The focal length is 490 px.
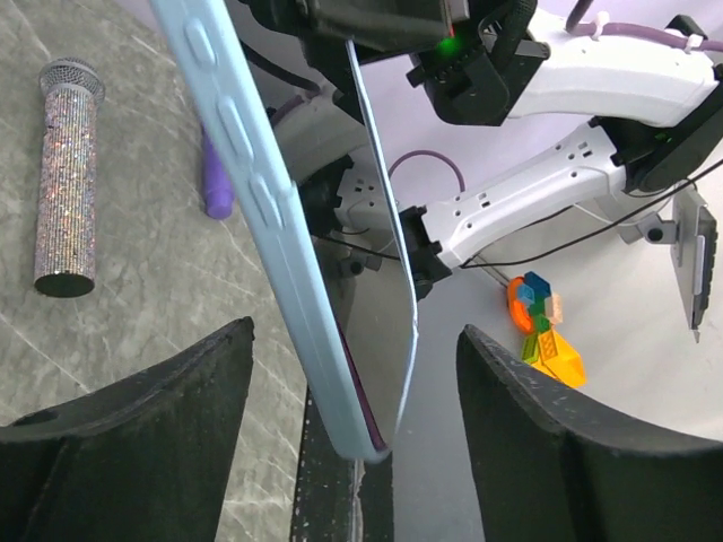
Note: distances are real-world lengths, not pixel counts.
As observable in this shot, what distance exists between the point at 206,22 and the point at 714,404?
90.78 inches

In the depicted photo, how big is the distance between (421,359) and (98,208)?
1.389 ft

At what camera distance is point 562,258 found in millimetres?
1172

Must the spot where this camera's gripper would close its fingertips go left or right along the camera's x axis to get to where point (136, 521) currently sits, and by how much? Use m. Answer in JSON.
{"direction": "left", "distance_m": 0.034}

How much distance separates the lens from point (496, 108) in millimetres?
303

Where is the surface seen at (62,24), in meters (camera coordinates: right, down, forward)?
(-0.314, -0.259, 0.517)

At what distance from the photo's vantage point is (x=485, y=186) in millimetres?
500

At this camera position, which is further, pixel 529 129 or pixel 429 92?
pixel 529 129

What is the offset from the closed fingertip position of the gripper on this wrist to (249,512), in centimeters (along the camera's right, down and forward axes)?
(-8.7, 17.4, 23.8)

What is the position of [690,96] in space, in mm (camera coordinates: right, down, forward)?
(258, -137, 372)

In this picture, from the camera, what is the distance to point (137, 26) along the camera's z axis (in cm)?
60.4

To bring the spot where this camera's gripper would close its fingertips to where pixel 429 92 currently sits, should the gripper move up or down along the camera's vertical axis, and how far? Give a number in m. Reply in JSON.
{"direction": "up", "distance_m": 0.128}

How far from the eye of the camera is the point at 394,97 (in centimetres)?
71.7

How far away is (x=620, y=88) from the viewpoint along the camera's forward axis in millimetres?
354

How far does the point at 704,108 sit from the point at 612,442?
43.1cm

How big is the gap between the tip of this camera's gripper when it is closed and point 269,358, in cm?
35.0

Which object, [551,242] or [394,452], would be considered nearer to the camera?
[394,452]

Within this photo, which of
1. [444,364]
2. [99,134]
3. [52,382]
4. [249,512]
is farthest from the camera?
[444,364]

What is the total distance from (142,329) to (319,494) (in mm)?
212

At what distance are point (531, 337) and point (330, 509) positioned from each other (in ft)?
2.001

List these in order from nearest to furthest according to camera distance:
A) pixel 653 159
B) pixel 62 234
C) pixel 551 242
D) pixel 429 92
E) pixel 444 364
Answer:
1. pixel 429 92
2. pixel 62 234
3. pixel 653 159
4. pixel 444 364
5. pixel 551 242

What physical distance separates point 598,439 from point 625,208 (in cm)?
85.1

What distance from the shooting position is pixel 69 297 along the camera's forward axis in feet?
1.222

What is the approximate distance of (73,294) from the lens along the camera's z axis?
370 millimetres

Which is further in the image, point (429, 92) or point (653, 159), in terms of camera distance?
point (653, 159)

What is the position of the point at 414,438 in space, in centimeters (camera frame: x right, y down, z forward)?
(6.2, 19.6, 56.6)

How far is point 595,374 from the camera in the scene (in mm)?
1620
